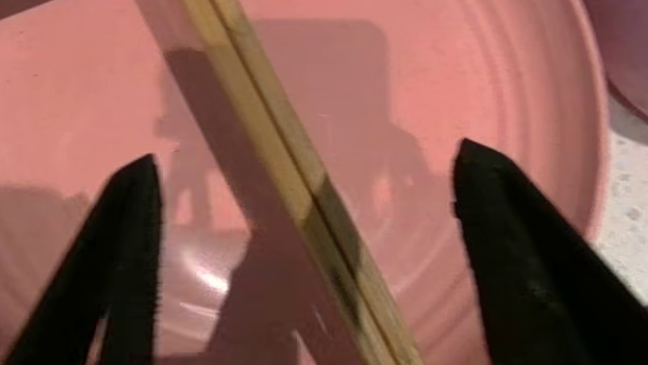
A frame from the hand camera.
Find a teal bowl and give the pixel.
Can't see any teal bowl
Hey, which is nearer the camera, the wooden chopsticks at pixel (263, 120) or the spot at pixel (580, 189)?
The wooden chopsticks at pixel (263, 120)
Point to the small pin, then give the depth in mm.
Not in this picture
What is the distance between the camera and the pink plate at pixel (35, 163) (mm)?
169 mm
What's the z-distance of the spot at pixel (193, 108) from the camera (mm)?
188 mm
